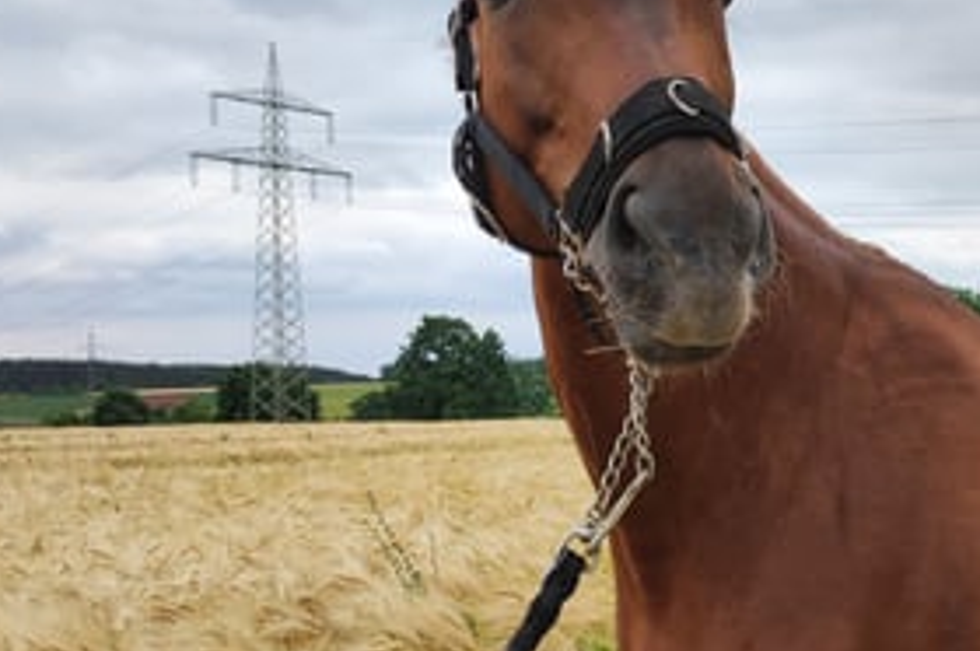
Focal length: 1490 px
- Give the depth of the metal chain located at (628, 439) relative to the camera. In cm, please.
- 127.4 cm.
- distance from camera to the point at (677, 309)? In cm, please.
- 108.6 cm.
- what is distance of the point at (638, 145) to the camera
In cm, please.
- 111.9 cm.
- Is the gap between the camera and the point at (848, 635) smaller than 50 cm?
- No.
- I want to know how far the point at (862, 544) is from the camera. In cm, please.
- 130.1 cm.
